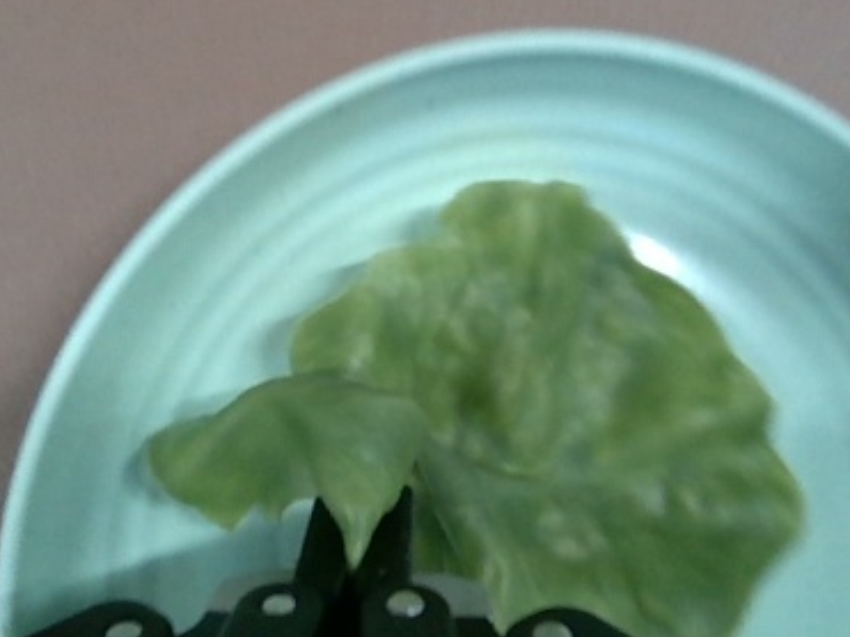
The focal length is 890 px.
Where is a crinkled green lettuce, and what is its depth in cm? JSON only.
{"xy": [567, 413], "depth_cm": 16.0}
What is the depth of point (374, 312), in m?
0.16
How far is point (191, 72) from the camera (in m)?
0.17
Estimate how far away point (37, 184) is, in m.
0.17
